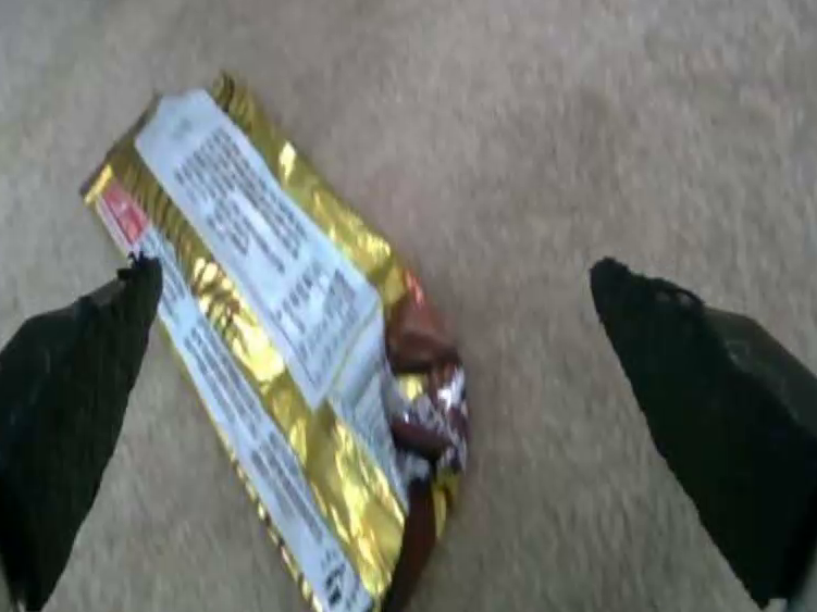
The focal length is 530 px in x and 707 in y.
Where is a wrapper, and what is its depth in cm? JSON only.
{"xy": [314, 349], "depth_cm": 16.1}
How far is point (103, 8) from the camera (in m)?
0.276
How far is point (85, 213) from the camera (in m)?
0.229
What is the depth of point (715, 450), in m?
0.086
